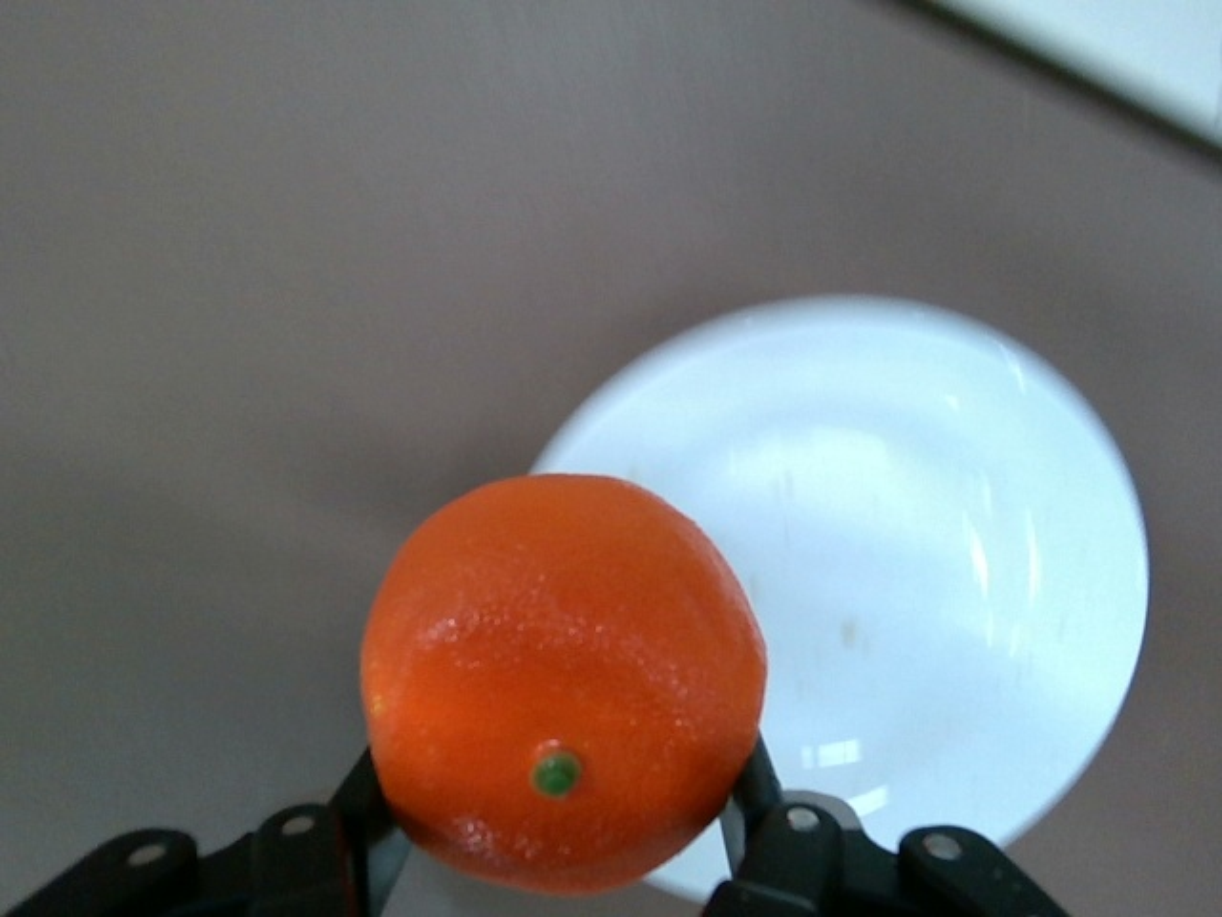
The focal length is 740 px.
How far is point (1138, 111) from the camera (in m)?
0.240
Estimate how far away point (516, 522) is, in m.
0.122
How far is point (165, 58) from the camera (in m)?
0.229
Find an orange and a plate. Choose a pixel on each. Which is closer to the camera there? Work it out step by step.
Orange: at (562, 650), depth ≈ 11.1 cm
Plate: at (913, 497), depth ≈ 27.0 cm
Compare the depths: 11.1 < 27.0
Closer to the camera: orange
